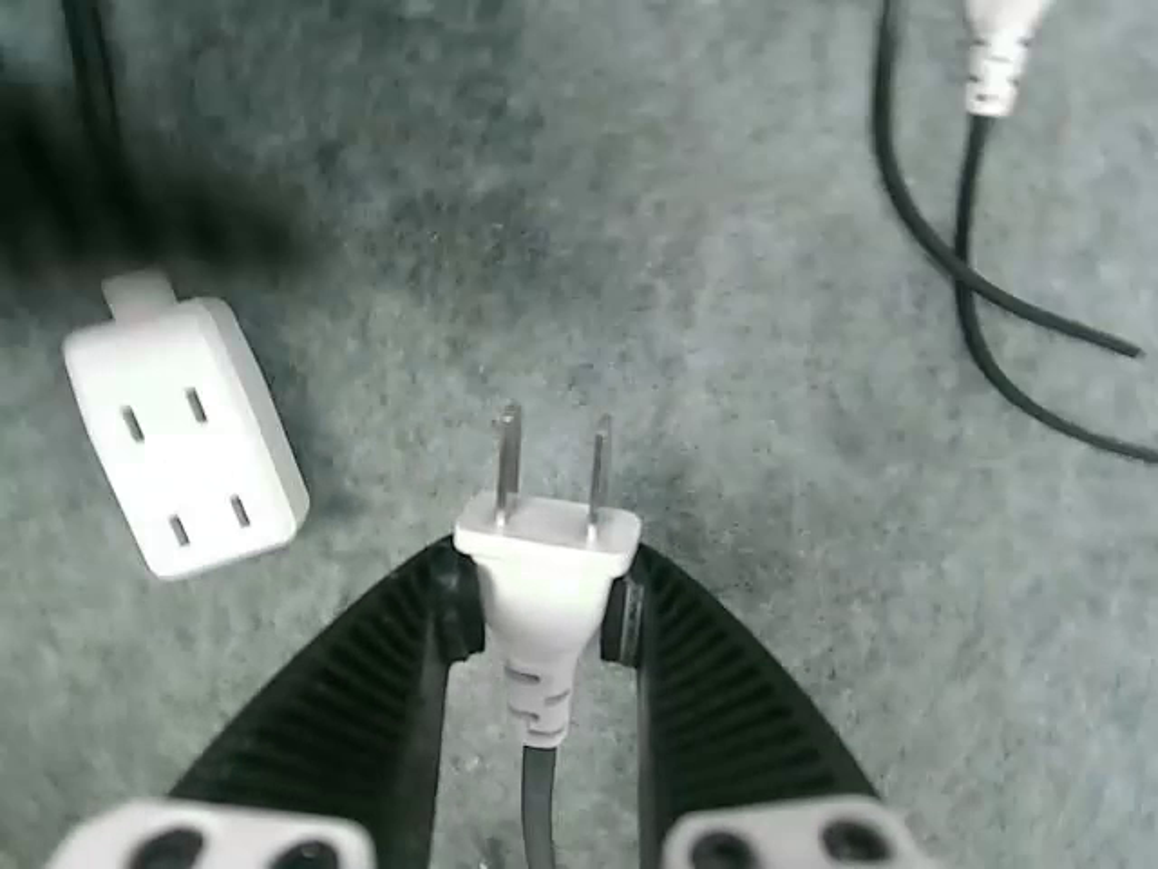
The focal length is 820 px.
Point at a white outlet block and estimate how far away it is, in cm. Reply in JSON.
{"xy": [178, 437], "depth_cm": 16.7}
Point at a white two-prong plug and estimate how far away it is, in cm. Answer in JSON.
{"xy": [543, 544], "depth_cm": 11.7}
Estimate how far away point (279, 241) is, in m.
0.178
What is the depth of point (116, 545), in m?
0.188
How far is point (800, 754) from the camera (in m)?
0.086
